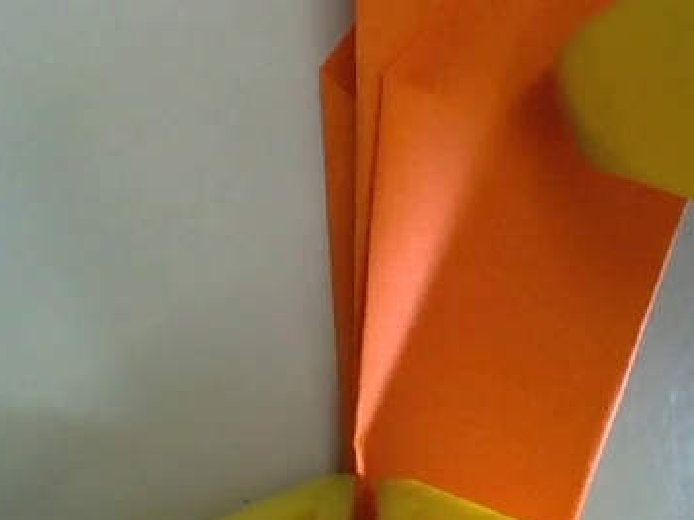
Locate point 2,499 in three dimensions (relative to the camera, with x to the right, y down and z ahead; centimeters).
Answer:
(-3.5, 2.4, 7.8)

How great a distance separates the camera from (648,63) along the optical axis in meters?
0.078

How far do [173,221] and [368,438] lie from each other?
1.41 inches

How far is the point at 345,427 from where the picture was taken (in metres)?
0.095

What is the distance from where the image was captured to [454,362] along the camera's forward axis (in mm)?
101

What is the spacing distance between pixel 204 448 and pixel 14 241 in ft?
0.101

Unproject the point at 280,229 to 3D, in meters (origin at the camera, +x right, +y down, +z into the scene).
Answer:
(-0.008, -0.004, 0.090)

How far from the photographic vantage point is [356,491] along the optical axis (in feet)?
0.286

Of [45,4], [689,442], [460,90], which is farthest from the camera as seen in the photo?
[689,442]

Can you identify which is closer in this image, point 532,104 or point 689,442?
point 532,104

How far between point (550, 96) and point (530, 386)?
1.58 inches

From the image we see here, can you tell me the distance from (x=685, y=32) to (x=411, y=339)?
0.047 m

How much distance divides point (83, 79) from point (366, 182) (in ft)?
0.111

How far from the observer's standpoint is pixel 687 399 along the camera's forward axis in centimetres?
12.6

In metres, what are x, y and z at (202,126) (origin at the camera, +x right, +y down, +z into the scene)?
(-0.016, -0.015, 0.084)

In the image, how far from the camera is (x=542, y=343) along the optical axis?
4.26 inches

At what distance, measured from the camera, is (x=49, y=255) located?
0.256ft

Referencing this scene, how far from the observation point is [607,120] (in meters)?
0.085

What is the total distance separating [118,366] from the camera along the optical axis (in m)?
0.082

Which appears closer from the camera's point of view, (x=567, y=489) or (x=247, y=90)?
(x=247, y=90)

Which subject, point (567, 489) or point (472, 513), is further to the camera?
point (567, 489)

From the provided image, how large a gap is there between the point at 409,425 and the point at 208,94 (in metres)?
0.047

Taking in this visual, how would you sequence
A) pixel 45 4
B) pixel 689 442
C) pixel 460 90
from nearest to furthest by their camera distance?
pixel 45 4
pixel 460 90
pixel 689 442
